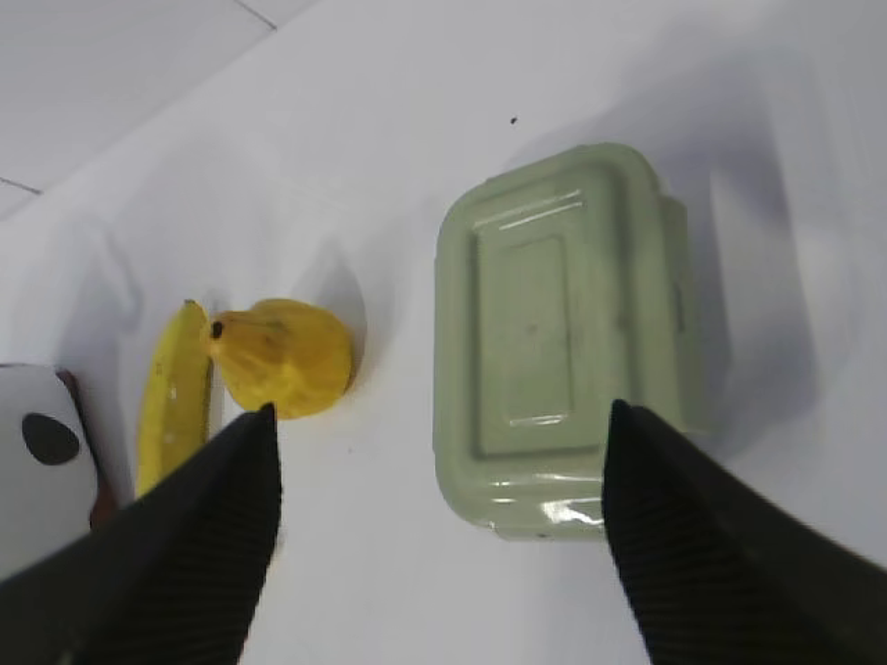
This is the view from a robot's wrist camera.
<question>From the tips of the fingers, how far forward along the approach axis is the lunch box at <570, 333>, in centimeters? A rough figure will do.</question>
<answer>12</answer>
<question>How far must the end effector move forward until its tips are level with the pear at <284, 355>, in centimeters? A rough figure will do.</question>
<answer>21</answer>
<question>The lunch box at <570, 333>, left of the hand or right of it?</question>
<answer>right</answer>
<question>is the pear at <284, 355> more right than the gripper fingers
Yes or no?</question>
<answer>No</answer>
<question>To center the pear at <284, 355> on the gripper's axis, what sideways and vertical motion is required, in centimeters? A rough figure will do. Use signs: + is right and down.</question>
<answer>[-8, 10]</answer>
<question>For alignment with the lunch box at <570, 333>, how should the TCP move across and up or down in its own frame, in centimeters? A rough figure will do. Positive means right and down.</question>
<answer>[5, 4]</answer>
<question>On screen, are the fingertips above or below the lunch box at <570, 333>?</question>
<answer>Below</answer>
